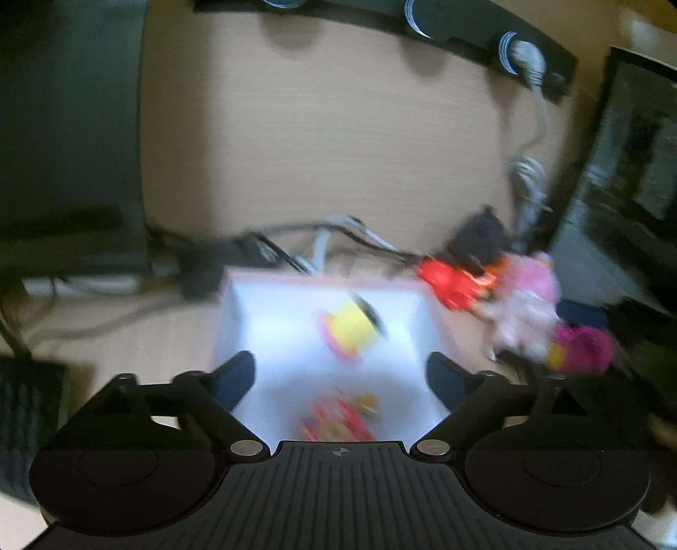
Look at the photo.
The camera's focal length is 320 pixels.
What's nearer the camera in this picture, the white box located at (x=254, y=321) or the spot at pixel (x=193, y=228)?

The white box located at (x=254, y=321).

So how far away from us is the spot at pixel (x=544, y=356) in this picture?

Maybe 29.1 centimetres.

What's the distance to the spot at pixel (x=520, y=301) from the camera position?

The spot at pixel (x=520, y=301) sits about 33.5 centimetres away.

